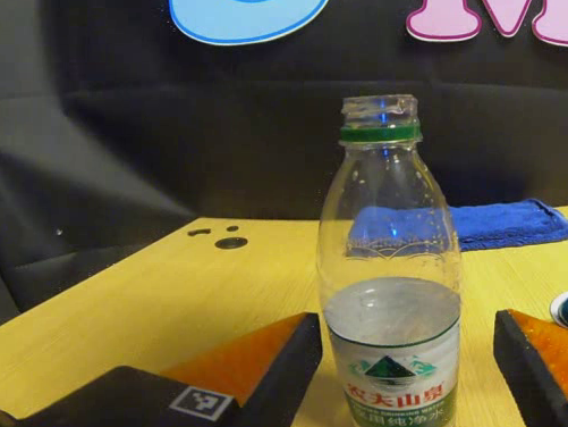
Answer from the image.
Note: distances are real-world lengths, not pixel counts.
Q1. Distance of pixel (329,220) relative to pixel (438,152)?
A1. About 43.7 cm

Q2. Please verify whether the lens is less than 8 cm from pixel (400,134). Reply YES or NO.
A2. NO

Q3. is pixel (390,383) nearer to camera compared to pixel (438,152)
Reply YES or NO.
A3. YES

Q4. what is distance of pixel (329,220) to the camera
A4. About 14.0 cm

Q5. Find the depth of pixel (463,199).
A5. About 54.0 cm

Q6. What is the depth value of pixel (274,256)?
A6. About 52.5 cm

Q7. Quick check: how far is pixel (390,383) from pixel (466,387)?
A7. About 14.0 cm

